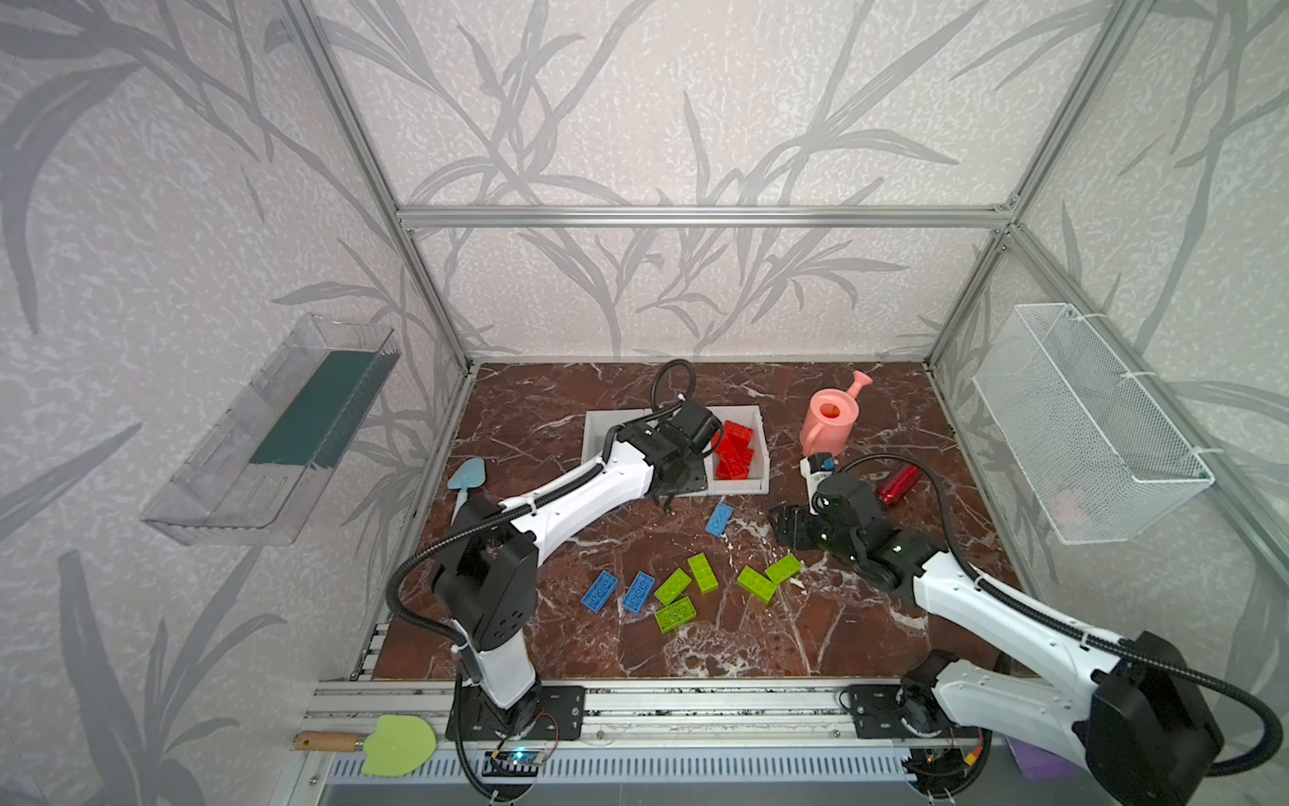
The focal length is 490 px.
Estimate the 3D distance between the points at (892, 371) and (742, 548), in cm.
61.0
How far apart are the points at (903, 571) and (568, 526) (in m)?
0.386
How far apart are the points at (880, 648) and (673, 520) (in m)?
0.412
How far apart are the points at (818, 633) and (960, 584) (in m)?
0.353
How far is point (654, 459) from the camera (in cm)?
58.8
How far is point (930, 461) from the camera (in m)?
1.053
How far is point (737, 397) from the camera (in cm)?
116.5
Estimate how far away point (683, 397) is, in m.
0.699
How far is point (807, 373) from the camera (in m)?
1.208
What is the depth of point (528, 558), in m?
0.444
